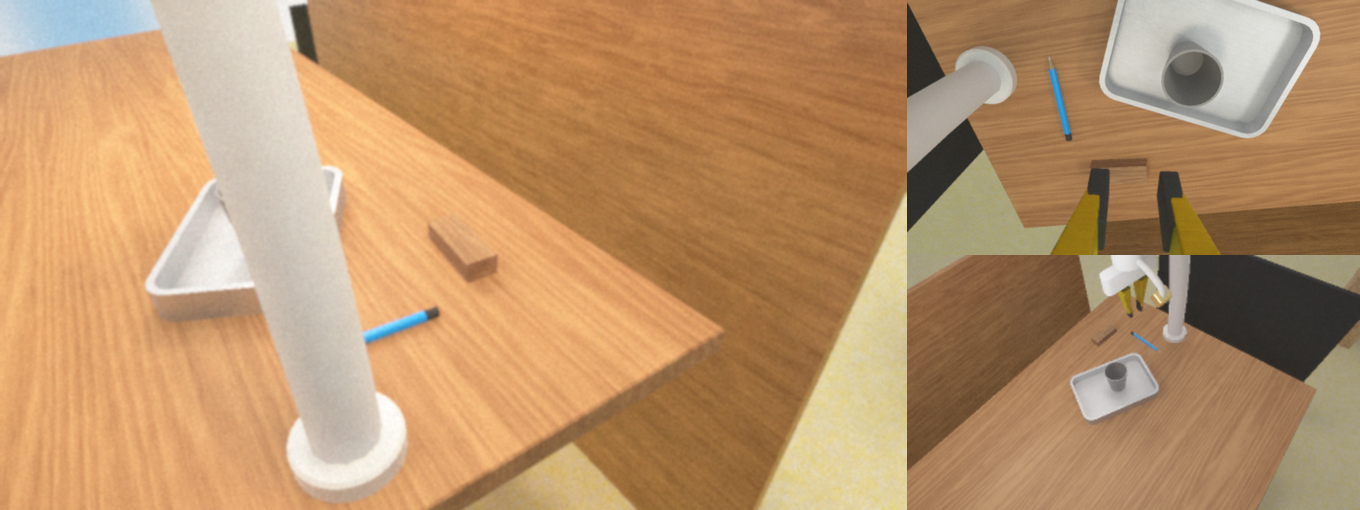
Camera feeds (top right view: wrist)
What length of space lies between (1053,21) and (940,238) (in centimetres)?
207.7

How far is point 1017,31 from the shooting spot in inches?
17.33

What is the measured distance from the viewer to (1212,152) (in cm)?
51.8

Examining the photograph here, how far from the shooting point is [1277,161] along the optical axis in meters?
0.516

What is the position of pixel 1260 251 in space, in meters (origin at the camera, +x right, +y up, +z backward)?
(0.318, -0.311, -0.744)

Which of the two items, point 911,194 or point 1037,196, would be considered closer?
point 1037,196

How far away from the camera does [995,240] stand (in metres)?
1.899

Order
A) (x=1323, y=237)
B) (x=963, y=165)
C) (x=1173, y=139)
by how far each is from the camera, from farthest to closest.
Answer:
(x=963, y=165)
(x=1323, y=237)
(x=1173, y=139)

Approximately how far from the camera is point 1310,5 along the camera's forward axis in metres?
0.393

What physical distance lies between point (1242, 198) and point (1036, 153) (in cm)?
39.5

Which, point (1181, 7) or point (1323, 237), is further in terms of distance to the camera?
point (1323, 237)

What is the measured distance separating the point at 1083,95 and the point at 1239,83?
9.60 inches

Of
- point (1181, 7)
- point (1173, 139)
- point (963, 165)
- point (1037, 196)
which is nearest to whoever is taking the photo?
point (1181, 7)

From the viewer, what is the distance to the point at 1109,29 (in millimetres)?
428

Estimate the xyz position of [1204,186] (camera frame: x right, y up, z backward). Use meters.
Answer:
(0.133, -0.109, -0.555)

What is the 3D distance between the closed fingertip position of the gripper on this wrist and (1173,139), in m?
0.387

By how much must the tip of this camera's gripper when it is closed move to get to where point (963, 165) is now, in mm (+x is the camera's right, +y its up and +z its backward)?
(-543, -97, -822)

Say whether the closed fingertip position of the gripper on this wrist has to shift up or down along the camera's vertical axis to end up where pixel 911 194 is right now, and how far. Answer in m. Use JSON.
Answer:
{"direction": "down", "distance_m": 0.147}

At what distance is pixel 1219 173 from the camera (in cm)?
53.9

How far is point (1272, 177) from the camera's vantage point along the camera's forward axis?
0.534 metres

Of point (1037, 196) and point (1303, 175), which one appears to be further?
point (1037, 196)

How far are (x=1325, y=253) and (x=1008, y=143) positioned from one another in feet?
2.476

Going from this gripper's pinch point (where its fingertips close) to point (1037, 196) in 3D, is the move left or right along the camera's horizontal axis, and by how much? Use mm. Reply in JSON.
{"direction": "left", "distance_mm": 193}

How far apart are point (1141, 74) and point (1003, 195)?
1.530 metres

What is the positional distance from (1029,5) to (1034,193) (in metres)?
0.357

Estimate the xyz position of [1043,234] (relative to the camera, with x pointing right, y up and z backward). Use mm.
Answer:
(-558, -663, -1837)

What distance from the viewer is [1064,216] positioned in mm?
624
